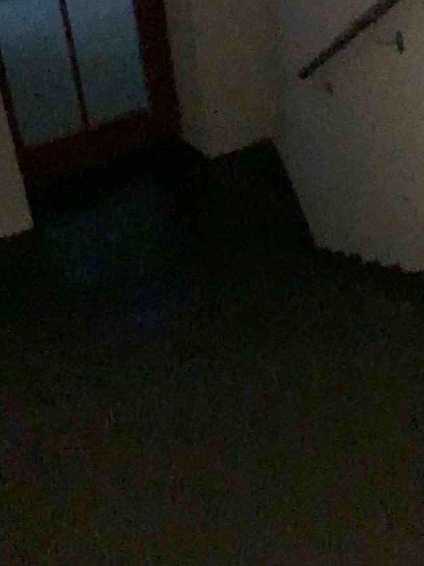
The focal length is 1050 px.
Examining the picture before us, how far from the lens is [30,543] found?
1.75 m

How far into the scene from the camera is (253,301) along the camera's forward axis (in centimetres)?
314

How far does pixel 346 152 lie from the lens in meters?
3.73

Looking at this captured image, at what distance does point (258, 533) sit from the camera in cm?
172

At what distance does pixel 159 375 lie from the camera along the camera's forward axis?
208cm

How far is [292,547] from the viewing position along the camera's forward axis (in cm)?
169

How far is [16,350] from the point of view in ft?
8.50
